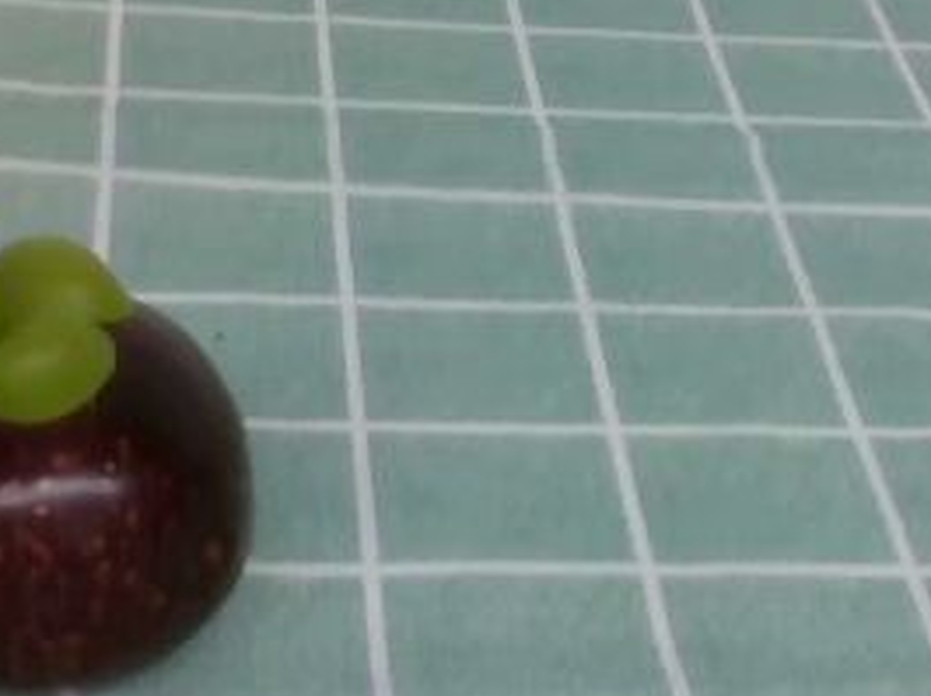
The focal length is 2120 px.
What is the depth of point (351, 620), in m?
0.361
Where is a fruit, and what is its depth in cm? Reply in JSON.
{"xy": [26, 449], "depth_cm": 31.1}
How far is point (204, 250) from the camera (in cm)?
44.0
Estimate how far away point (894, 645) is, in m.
0.374
